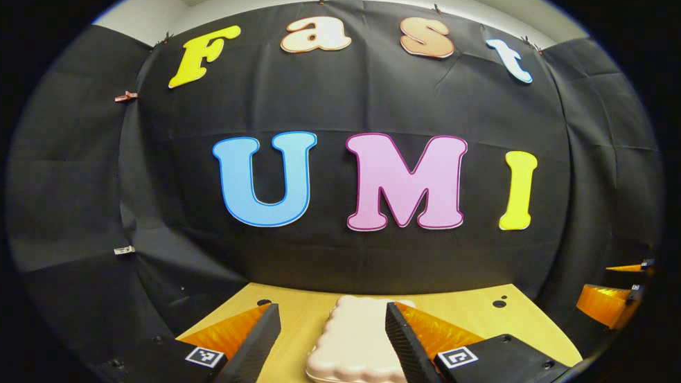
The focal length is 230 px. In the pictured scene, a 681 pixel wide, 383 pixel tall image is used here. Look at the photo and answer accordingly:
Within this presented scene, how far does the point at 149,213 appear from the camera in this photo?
0.630 metres

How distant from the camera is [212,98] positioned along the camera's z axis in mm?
591

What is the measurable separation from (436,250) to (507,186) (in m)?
0.347

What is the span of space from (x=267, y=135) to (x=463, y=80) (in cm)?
66.5

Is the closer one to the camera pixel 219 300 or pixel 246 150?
pixel 246 150

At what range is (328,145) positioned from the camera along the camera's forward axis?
61.5cm

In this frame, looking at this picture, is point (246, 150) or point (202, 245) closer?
point (246, 150)

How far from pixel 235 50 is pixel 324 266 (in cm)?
91.2

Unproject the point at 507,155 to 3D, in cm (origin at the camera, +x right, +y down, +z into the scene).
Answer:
(54.7, -14.6, 57.8)

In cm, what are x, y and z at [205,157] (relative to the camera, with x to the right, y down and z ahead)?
(-43.4, -13.1, 62.3)

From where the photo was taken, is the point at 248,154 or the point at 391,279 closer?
the point at 248,154

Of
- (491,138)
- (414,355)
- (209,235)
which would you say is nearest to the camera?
(414,355)

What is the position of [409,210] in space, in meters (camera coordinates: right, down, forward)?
(0.198, 0.061, 0.618)

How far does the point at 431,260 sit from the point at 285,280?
538mm

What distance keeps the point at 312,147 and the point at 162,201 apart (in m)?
0.618

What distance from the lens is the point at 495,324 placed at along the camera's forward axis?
0.459 m

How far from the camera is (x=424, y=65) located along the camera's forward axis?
57.4 centimetres

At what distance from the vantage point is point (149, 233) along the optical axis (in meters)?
0.623

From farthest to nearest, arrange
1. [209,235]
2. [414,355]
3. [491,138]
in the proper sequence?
[209,235] > [491,138] > [414,355]

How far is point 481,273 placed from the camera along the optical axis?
0.662 m

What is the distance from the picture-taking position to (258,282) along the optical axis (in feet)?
2.645

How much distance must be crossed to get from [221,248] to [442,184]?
0.786 metres

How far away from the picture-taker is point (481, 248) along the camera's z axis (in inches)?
24.98
